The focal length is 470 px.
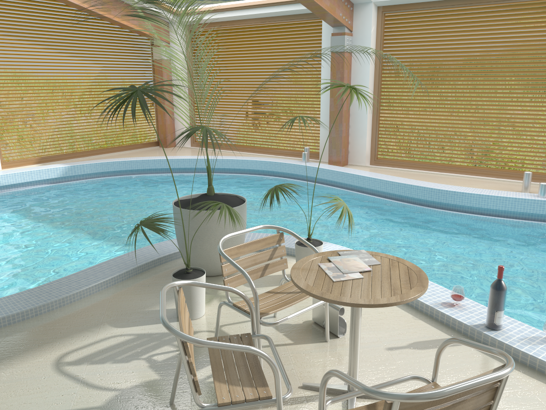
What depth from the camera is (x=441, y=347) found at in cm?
209

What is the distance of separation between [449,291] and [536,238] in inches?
117

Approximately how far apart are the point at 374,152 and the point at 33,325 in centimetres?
744

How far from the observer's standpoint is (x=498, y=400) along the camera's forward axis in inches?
69.5

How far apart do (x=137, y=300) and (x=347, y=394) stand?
2202 millimetres

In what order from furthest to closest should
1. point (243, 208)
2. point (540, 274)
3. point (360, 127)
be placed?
point (360, 127) > point (540, 274) > point (243, 208)

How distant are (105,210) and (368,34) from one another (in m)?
5.67

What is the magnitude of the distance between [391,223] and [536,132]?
3.50 metres

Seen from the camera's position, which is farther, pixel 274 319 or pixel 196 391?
pixel 274 319

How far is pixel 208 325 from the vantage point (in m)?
3.38

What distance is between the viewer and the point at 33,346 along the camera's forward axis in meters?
3.12

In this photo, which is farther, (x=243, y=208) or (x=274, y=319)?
(x=243, y=208)

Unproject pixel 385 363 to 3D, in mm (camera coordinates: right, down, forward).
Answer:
(691, 976, 2910)

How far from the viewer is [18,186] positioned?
882cm

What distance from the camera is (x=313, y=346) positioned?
310 centimetres

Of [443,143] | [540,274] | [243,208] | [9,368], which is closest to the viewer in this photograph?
[9,368]

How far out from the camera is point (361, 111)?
925 centimetres

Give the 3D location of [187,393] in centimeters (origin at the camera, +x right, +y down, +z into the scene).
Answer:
(-48, 105, 265)

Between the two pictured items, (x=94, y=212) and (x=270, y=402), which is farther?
(x=94, y=212)

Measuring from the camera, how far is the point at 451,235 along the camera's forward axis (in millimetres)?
6082

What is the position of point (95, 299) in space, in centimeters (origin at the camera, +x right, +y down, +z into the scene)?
(-142, 76, 378)

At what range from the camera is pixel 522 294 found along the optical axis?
4.42 meters

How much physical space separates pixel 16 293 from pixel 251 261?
78.6 inches
